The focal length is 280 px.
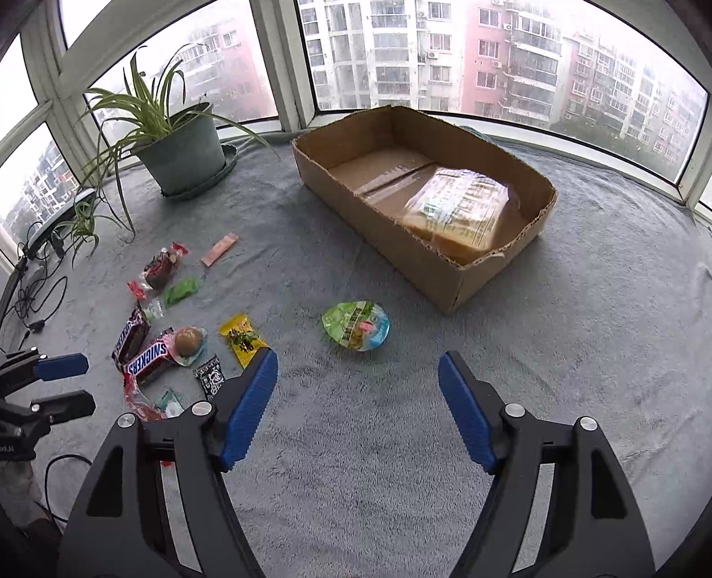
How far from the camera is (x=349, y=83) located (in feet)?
1.226

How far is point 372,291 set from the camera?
9.38 inches

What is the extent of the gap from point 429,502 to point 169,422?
165 mm

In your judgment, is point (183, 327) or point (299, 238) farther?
point (299, 238)

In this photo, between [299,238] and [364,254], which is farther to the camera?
[299,238]

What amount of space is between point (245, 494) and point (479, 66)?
0.584 meters

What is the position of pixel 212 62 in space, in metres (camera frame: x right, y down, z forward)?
(-0.270, -0.422, 0.341)

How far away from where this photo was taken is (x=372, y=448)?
0.168m

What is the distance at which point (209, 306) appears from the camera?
0.814ft

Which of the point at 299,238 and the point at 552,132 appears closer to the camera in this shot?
the point at 299,238

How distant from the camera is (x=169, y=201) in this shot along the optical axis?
1.231 feet

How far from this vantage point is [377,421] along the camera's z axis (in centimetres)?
17.8

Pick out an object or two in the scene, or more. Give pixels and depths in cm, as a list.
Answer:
- green-leaved potted plant (182, 140): 29.3 cm

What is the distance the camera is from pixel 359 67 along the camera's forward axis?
346mm

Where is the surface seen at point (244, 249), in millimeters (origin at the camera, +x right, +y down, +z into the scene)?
(-121, -43, 285)

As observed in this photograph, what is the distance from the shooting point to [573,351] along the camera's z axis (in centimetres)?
18.2

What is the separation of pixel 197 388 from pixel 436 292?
0.214 m

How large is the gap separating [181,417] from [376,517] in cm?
15.1
